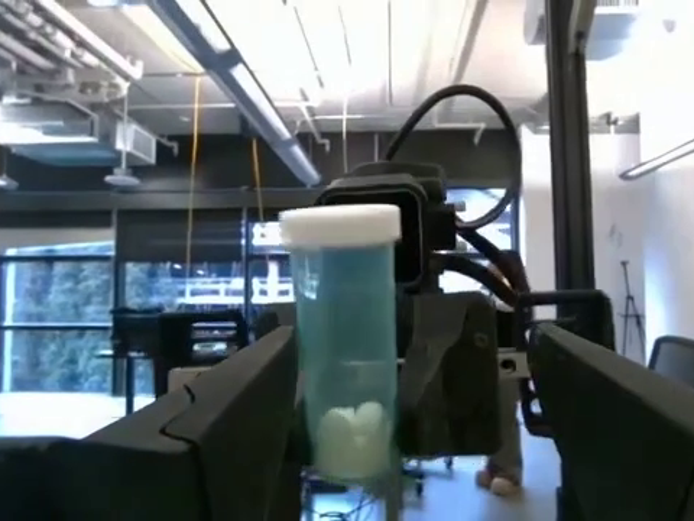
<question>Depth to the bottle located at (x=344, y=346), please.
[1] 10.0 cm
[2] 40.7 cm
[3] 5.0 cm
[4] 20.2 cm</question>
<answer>1</answer>
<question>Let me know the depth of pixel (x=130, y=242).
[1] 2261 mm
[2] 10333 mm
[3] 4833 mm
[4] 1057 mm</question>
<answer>3</answer>
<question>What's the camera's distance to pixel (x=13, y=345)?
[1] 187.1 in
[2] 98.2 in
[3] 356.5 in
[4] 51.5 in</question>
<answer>1</answer>
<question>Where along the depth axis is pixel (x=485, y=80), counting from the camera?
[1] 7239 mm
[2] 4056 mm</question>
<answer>2</answer>
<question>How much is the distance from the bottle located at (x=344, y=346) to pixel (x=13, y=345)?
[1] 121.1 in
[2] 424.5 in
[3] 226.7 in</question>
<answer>3</answer>
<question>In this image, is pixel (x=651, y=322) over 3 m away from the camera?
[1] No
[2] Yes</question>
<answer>2</answer>
